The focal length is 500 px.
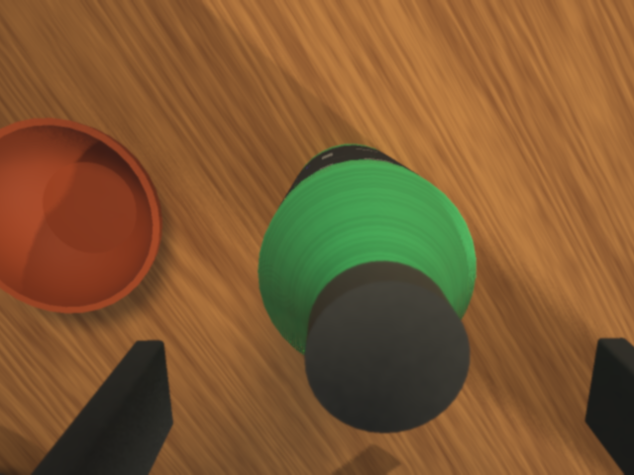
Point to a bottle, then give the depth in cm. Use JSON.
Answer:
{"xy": [371, 310], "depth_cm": 8.8}

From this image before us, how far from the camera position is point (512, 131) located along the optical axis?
24.3 centimetres

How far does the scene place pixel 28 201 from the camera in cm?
25.1

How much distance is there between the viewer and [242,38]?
9.35 inches

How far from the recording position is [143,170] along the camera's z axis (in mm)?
222

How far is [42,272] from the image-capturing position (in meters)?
0.25

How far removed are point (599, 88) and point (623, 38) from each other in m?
0.03

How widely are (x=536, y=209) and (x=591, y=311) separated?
0.218 ft

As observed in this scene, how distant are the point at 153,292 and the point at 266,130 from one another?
0.10 m

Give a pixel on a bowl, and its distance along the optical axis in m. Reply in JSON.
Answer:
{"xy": [59, 215], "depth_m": 0.255}

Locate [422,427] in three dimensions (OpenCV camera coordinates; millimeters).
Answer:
(60, 109, 282)

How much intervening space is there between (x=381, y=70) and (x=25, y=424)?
0.27 m

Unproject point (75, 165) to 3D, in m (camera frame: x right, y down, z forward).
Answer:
(-0.117, -0.035, 0.250)

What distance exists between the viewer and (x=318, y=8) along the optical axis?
23.3 centimetres

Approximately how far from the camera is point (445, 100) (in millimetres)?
241

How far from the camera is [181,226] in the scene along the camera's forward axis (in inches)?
10.20
